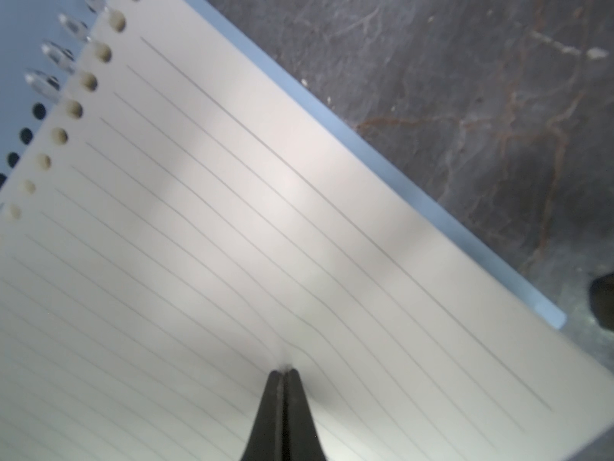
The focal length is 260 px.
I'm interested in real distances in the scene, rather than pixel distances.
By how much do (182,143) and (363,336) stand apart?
0.087 m

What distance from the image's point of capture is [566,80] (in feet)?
0.298

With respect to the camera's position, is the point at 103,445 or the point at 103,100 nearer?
the point at 103,100

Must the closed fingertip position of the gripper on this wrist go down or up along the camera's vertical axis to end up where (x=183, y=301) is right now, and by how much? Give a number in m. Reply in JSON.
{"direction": "up", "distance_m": 0.027}

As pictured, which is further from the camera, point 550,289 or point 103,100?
point 550,289

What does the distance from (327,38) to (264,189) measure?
50mm

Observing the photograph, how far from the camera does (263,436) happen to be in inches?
2.47

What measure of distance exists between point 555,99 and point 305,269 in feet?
0.316

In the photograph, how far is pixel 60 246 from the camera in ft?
0.273

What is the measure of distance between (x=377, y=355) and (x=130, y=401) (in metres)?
0.096

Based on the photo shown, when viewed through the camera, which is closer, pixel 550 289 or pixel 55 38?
pixel 55 38

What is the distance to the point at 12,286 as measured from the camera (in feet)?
0.278

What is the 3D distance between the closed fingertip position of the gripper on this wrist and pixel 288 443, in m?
0.031

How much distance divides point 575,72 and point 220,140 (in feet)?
0.378

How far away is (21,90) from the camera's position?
76 millimetres

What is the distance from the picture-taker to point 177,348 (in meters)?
0.092

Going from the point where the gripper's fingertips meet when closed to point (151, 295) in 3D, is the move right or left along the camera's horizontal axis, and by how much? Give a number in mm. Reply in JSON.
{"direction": "left", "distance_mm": 48}

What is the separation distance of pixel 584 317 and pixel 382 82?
10.8 centimetres

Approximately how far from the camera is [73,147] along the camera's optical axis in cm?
7.8

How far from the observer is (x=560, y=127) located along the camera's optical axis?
0.093 metres

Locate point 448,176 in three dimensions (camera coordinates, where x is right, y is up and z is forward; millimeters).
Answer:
(48, 17, 93)

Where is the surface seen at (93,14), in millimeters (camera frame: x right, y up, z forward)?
(-66, 62, 74)

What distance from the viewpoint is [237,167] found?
0.270ft

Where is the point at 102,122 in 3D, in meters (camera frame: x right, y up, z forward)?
(-0.066, 0.032, 0.077)

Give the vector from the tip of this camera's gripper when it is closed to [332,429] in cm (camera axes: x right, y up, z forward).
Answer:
(1.8, -2.0, 0.5)
